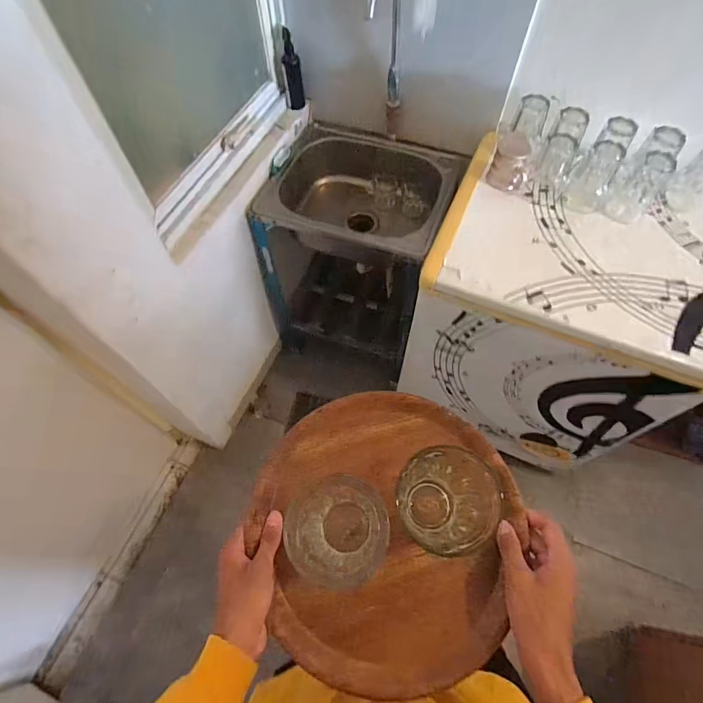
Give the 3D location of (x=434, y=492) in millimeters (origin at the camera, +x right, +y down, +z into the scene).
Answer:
(93, 157, 461)

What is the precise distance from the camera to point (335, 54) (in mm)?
1092

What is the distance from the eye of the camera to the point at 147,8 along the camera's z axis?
0.73 metres

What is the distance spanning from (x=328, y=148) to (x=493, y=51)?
0.47 metres

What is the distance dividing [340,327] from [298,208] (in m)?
0.57

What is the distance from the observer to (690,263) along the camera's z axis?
0.85 meters

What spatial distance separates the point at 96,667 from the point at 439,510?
1394 mm

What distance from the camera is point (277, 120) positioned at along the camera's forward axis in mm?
1155

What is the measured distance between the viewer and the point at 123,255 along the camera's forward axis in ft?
2.67

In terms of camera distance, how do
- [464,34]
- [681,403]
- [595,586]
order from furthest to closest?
[595,586]
[464,34]
[681,403]

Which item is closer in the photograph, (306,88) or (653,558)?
(306,88)

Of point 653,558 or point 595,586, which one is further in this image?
point 653,558

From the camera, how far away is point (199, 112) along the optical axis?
912 mm

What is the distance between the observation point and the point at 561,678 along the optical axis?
13.56 inches

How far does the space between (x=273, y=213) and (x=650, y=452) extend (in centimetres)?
171.0

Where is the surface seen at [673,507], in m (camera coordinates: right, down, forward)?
(1.262, 0.610, 1.614)

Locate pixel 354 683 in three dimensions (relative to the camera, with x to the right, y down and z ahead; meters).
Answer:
(0.003, 0.318, 0.395)

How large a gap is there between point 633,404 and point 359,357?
0.97m

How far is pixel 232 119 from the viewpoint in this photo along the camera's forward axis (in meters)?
1.01

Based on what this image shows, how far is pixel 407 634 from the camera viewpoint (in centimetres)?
41.2

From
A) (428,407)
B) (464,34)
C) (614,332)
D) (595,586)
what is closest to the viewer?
(428,407)

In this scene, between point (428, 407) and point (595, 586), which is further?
point (595, 586)

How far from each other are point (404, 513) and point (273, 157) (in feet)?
3.23
